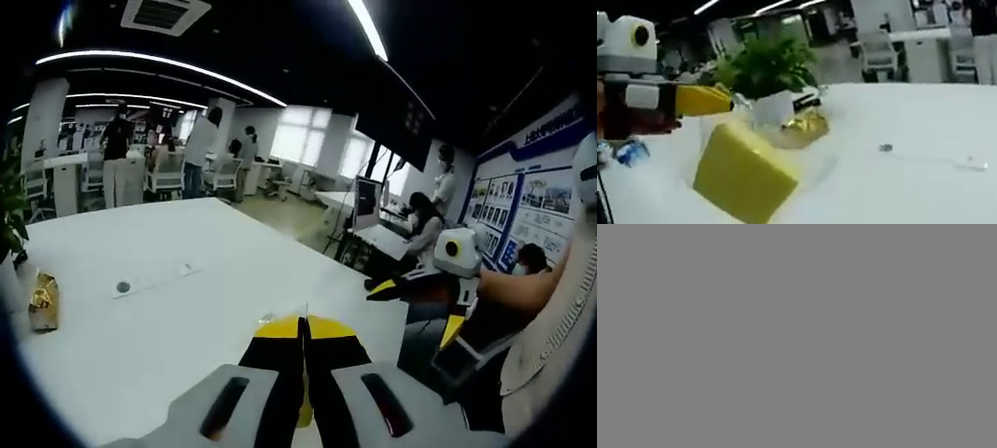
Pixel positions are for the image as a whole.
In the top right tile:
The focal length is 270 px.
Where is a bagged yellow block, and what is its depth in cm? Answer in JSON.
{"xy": [745, 174], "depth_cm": 23.7}
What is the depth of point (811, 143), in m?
0.779
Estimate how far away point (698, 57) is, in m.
5.558
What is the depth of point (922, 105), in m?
0.805
